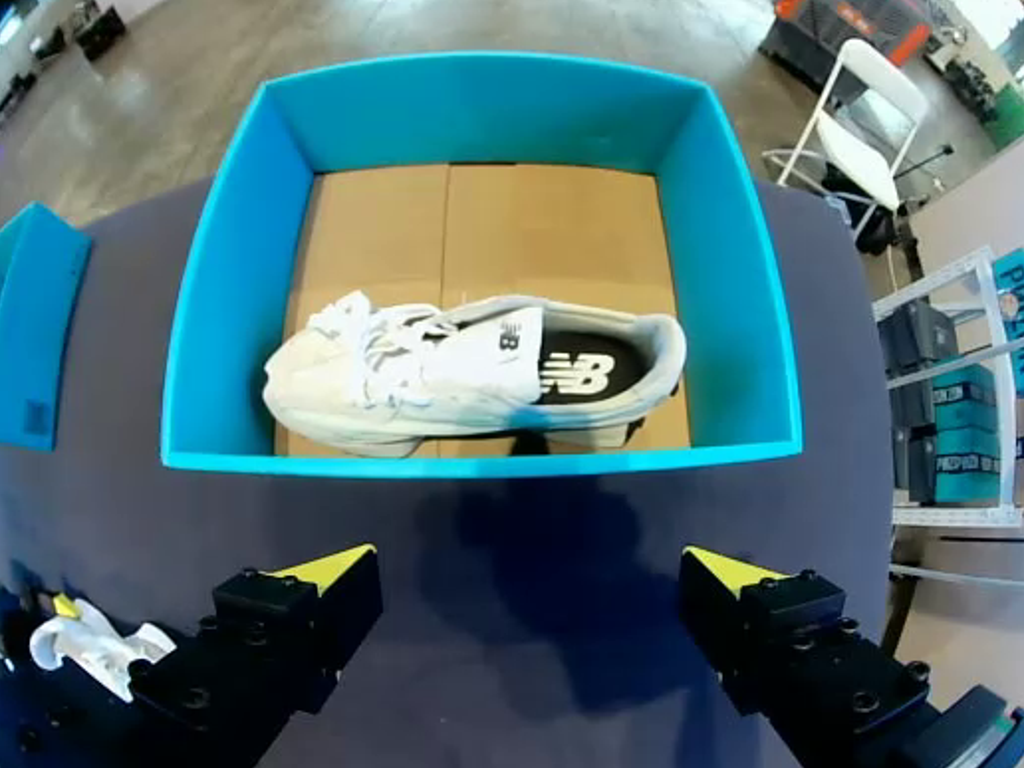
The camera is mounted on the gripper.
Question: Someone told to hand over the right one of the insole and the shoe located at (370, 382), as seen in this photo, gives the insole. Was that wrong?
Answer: no

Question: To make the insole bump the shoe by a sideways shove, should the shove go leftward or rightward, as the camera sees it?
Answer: leftward

